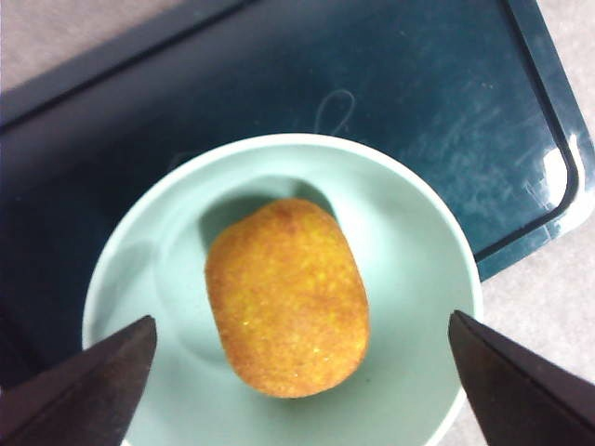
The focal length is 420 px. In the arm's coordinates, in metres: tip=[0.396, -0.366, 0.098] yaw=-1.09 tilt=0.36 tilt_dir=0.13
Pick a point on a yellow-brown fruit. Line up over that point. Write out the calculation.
Yellow-brown fruit: pixel (285, 297)
Where the gripper would land: (300, 310)
Offset right in the image: about -0.005 m
Offset up in the image: about 0.005 m
Image right, in the arm's axes = (cos(yaw), sin(yaw)) = (cos(-1.09), sin(-1.09)) = (0.462, -0.887)
Image up, in the arm's axes = (-sin(yaw), cos(yaw)) = (0.887, 0.462)
Move = offset right * image right + offset up * image up = -0.005 * (0.462, -0.887) + 0.005 * (0.887, 0.462) = (0.002, 0.007) m
Goal = tip + move = (0.396, -0.366) + (0.002, 0.007) = (0.398, -0.359) m
Distance to move = sqrt(0.002^2 + 0.007^2) = 0.007 m
Lined up before moving (within 0.02 m)? 0.007 < 0.02, so yes
